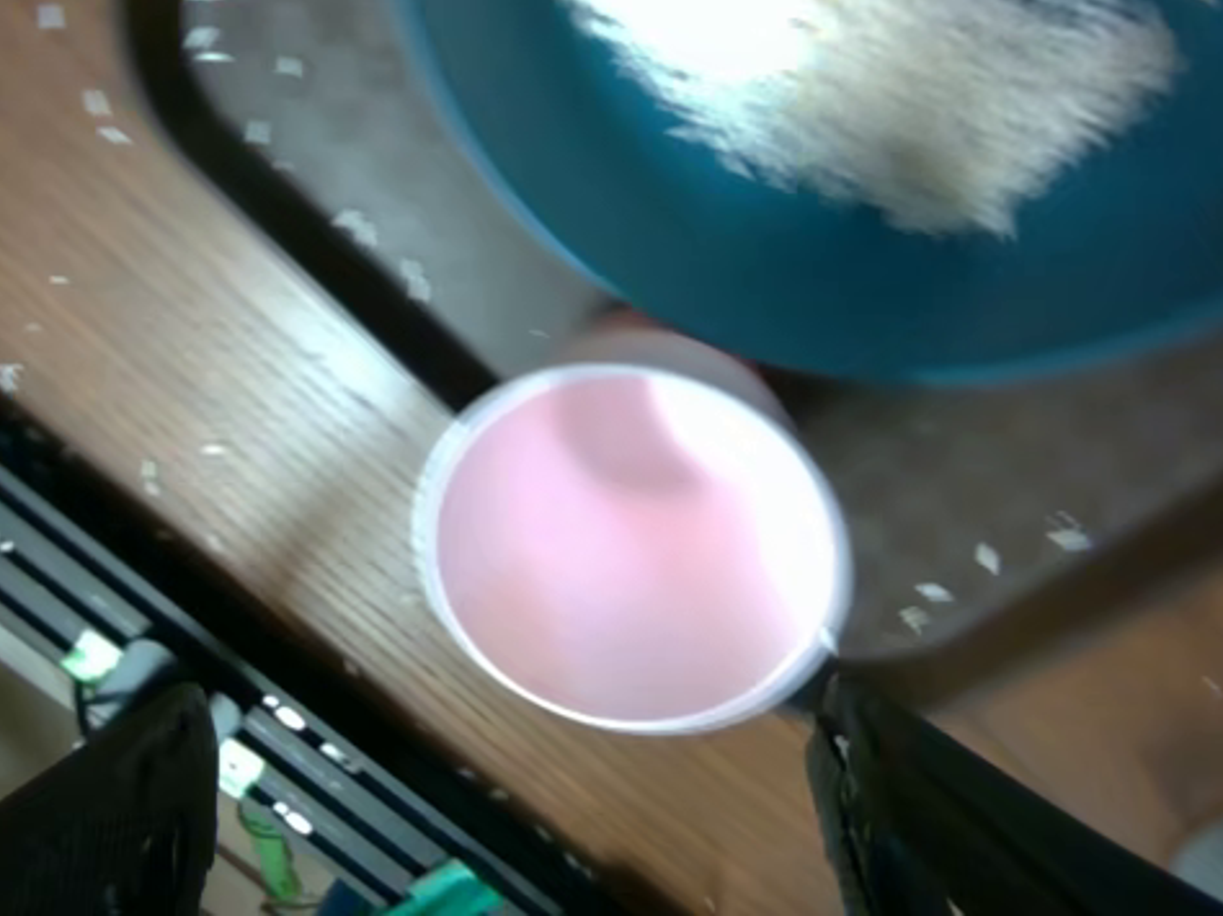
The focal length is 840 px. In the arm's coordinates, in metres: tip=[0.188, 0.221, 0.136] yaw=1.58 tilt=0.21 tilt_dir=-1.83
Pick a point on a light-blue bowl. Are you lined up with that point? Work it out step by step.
Light-blue bowl: pixel (1175, 233)
Where the gripper would land: (610, 393)
Error right in the image ≈ 0.110 m
Error up in the image ≈ 0.047 m
Image right, in the arm's axes = (cos(yaw), sin(yaw)) = (cos(1.58), sin(1.58)) = (-0.009, 1.000)
Image up, in the arm's axes = (-sin(yaw), cos(yaw)) = (-1.000, -0.009)
Move = error right × image right + error up × image up = 0.110 × (-0.009, 1.000) + 0.047 × (-1.000, -0.009) = (-0.048, 0.110) m
Goal = tip + move = (0.188, 0.221) + (-0.048, 0.110) = (0.140, 0.331) m
Distance to move = √((-0.048)² + 0.110²) = 0.120 m
Lined up (within 0.02 m)? 0.120 ≥ 0.02, so no
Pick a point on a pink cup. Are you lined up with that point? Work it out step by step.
Pink cup: pixel (630, 615)
Where the gripper would land: (610, 393)
Error right in the image ≈ 0.011 m
Error up in the image ≈ -0.032 m
Image right, in the arm's axes = (cos(yaw), sin(yaw)) = (cos(1.58), sin(1.58)) = (-0.009, 1.000)
Image up, in the arm's axes = (-sin(yaw), cos(yaw)) = (-1.000, -0.009)
Move = error right × image right + error up × image up = 0.011 × (-0.009, 1.000) + (-0.032) × (-1.000, -0.009) = (0.032, 0.011) m
Goal = tip + move = (0.188, 0.221) + (0.032, 0.011) = (0.220, 0.232) m
Distance to move = √(0.032² + 0.011²) = 0.034 m
Lined up (within 0.02 m)? 0.034 ≥ 0.02, so no
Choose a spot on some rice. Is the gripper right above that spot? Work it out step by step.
Rice: pixel (906, 99)
Where the gripper would land: (610, 393)
Error right in the image ≈ 0.062 m
Error up in the image ≈ 0.071 m
Image right, in the arm's axes = (cos(yaw), sin(yaw)) = (cos(1.58), sin(1.58)) = (-0.009, 1.000)
Image up, in the arm's axes = (-sin(yaw), cos(yaw)) = (-1.000, -0.009)
Move = error right × image right + error up × image up = 0.062 × (-0.009, 1.000) + 0.071 × (-1.000, -0.009) = (-0.072, 0.061) m
Goal = tip + move = (0.188, 0.221) + (-0.072, 0.061) = (0.116, 0.282) m
Distance to move = √((-0.072)² + 0.061²) = 0.094 m
Lined up (within 0.02 m)? 0.094 ≥ 0.02, so no
